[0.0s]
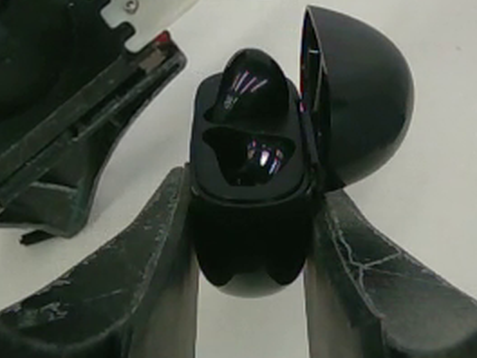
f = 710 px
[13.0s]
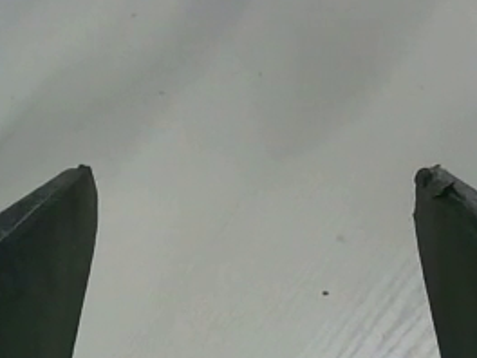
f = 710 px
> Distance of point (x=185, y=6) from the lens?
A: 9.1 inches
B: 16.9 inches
B: 16.9 inches
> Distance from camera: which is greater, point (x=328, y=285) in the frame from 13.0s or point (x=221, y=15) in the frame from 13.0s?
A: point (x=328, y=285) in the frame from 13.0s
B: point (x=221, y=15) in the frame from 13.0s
B: point (x=221, y=15) in the frame from 13.0s
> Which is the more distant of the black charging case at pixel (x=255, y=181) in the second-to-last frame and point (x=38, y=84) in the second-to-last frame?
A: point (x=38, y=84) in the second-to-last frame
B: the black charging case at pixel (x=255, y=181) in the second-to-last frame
A: point (x=38, y=84) in the second-to-last frame
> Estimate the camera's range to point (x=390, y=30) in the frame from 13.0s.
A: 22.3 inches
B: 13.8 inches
B: 13.8 inches
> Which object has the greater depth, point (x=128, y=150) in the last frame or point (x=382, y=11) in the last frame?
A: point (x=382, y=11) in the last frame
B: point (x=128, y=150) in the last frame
B: point (x=128, y=150) in the last frame
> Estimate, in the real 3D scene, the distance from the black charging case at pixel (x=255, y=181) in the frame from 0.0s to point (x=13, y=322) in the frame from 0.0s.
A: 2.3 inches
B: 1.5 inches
A: 2.3 inches
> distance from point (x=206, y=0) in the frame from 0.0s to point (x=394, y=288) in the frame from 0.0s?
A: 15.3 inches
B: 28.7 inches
A: 15.3 inches
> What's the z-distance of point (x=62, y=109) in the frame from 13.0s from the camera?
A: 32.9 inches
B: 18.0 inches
B: 18.0 inches
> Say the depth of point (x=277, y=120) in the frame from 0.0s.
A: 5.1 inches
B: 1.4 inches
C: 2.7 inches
A: 5.1 inches
